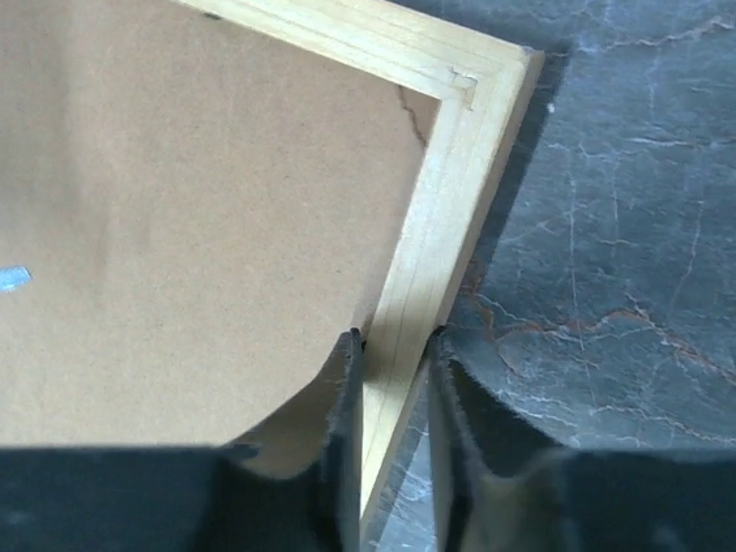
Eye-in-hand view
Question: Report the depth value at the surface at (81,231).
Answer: 19.8 cm

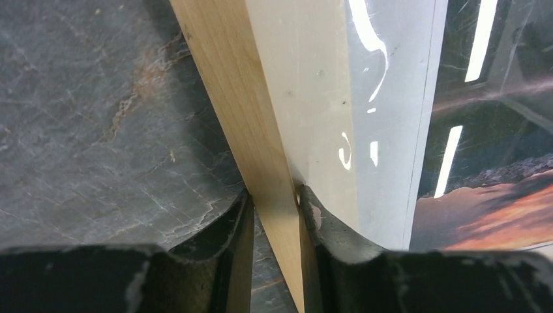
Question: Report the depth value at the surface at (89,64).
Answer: 10.2 cm

